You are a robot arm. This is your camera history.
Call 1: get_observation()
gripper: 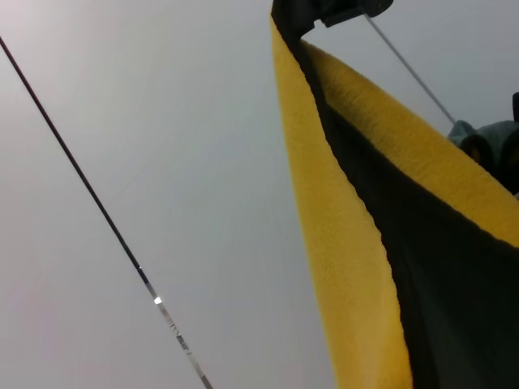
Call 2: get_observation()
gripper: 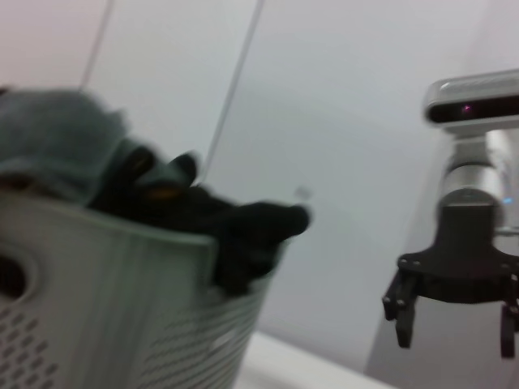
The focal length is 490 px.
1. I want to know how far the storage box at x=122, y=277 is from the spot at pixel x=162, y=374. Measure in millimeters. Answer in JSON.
{"estimate_mm": 95}
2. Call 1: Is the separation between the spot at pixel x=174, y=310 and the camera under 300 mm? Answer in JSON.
{"estimate": false}
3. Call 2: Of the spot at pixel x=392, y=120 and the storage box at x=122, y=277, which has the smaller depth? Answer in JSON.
{"estimate": "storage box at x=122, y=277"}
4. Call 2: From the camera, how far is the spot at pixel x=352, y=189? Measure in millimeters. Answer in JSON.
{"estimate_mm": 891}
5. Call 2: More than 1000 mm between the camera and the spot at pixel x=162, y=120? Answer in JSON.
{"estimate": false}
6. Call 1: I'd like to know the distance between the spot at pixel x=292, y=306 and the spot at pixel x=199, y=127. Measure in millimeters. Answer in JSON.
{"estimate_mm": 210}
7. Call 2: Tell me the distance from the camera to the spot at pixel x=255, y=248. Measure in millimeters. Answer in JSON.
{"estimate_mm": 499}
